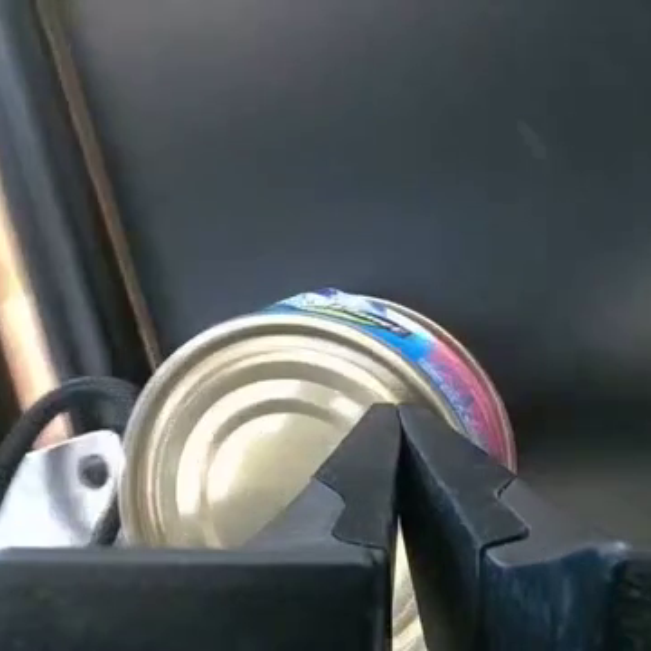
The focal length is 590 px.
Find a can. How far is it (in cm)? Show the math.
Location: (257, 396)
Opposite edges: (127, 460), (475, 361)
Apparent size = √((475 - 127)² + (460 - 361)²) = 362 px
True size ≈ 7.4 cm
Depth = focal length × true size / apparent size = 590 × 7.4 / 362 = 12.1 cm
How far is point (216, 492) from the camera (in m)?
0.11
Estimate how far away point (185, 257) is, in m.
0.18
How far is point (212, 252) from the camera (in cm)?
17.3
